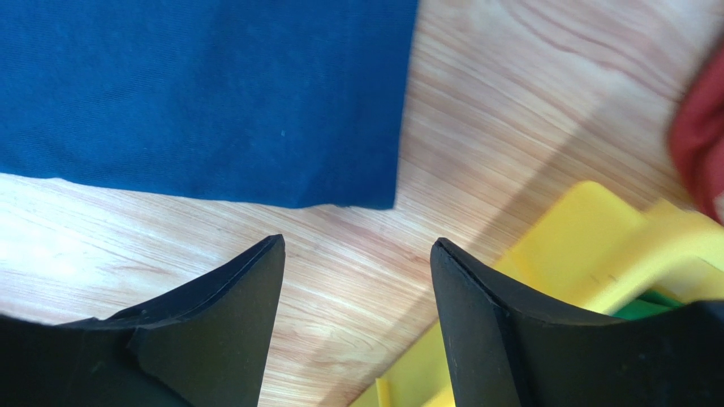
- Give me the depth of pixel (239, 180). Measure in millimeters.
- It's roughly 165 millimeters from the lens.
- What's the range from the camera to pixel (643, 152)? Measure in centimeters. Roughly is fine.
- Roughly 17 centimeters from the viewpoint.
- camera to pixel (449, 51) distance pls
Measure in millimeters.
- 140 millimeters.
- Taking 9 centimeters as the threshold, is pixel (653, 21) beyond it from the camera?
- Yes
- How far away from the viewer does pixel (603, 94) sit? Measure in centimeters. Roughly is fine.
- Estimated at 15 centimeters.
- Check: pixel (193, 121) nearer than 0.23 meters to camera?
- Yes
